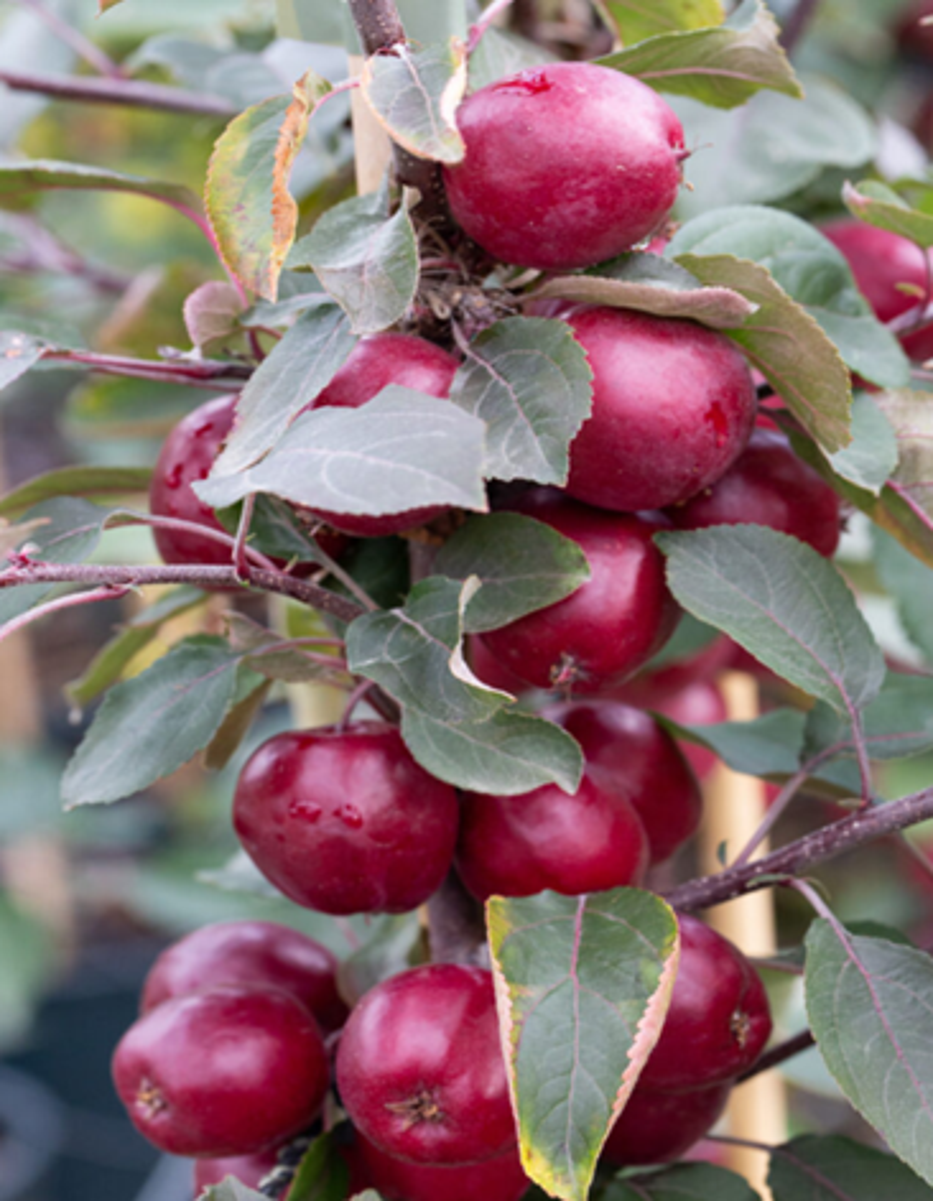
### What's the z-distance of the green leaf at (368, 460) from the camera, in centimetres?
48.0

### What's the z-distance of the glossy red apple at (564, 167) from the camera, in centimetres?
53.5

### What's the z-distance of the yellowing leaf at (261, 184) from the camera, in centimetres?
54.0

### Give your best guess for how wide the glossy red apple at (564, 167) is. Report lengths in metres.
0.059

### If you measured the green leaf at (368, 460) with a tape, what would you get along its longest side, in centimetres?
7.5

